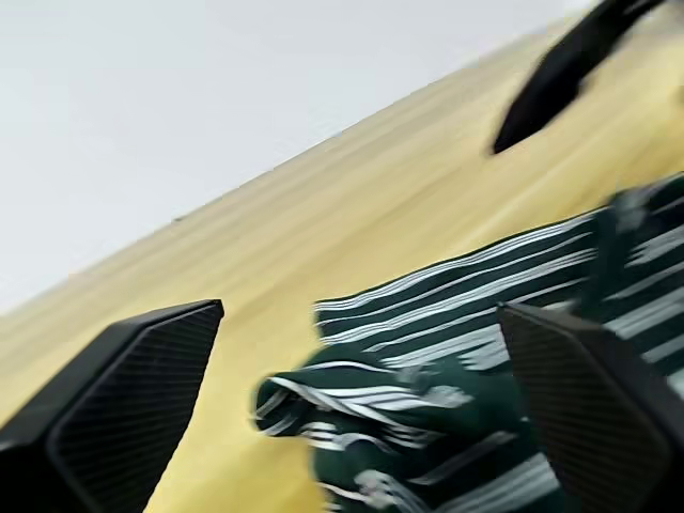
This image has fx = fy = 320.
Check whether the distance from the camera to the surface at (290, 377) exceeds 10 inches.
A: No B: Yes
A
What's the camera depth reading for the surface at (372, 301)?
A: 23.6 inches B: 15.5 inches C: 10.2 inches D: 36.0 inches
C
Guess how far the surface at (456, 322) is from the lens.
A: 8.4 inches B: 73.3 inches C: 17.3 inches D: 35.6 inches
A
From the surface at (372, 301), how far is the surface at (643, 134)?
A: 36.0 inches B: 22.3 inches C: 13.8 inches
C
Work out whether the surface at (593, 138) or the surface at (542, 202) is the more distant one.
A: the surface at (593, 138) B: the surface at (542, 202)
A
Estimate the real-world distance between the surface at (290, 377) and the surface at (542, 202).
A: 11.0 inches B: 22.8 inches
A
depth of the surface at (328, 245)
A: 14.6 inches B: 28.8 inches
A
